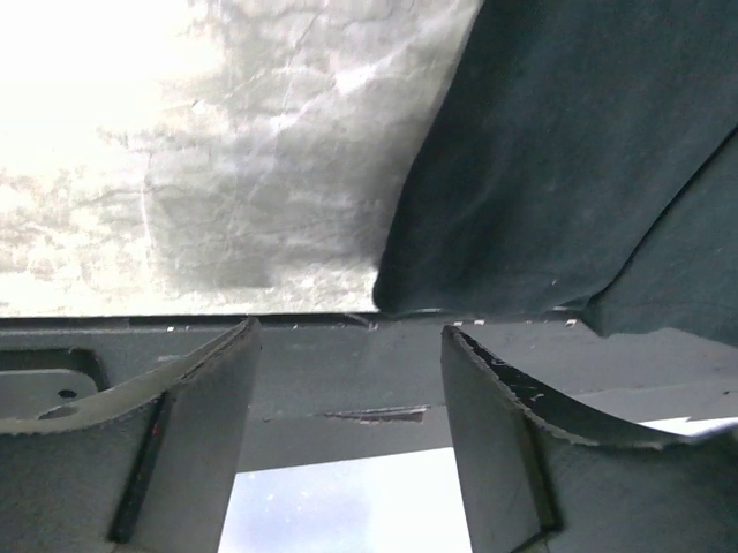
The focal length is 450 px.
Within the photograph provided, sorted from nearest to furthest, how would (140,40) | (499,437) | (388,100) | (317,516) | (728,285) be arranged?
(499,437), (140,40), (388,100), (728,285), (317,516)

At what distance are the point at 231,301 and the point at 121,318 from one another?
0.130 ft

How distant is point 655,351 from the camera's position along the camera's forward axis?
26.1cm

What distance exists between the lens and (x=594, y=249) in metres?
0.19

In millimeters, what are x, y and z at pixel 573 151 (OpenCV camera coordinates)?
(70, -44, 152)

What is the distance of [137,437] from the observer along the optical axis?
7.2 centimetres

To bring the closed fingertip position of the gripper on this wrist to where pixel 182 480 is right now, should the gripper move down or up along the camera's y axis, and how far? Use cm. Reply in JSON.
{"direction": "down", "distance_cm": 2.3}

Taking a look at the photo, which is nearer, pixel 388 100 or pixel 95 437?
pixel 95 437

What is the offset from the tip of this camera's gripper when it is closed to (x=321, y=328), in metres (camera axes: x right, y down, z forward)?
(-0.013, 0.003, 0.039)

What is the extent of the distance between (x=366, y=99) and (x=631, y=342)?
20.9 centimetres

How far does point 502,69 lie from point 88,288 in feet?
0.49

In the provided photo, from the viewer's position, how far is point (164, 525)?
0.08 meters

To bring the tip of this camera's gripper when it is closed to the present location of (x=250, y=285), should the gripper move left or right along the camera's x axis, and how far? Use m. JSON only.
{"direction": "left", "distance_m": 0.037}

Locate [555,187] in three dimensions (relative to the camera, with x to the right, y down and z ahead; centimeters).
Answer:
(6.8, -3.3, 16.2)

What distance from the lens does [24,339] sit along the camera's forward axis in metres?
0.16

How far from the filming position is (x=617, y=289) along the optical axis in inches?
7.89

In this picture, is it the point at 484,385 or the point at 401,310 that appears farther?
the point at 401,310

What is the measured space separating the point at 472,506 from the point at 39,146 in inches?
5.60

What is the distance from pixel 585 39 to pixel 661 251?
0.366ft

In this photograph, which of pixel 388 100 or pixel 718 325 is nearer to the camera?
pixel 388 100

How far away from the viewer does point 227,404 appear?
0.12m

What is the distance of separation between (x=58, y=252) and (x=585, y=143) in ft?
0.57

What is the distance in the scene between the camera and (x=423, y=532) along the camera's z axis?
41.3 centimetres

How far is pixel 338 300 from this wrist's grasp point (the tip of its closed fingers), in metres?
0.03

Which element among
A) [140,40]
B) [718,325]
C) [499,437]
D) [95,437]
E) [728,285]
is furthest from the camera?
[718,325]

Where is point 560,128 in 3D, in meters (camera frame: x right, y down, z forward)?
(0.063, -0.049, 0.145)

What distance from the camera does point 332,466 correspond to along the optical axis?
273 mm
